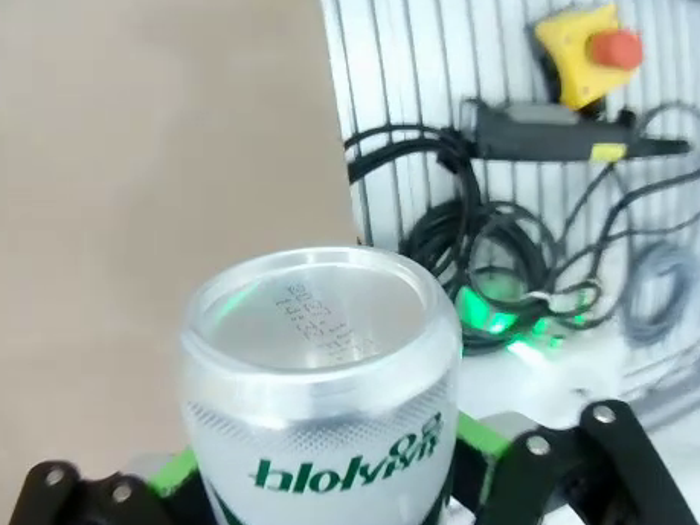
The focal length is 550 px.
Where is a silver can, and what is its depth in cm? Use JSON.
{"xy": [322, 371], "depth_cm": 8.4}
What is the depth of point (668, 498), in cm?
7.5
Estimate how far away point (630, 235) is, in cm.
51.6
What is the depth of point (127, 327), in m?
0.33
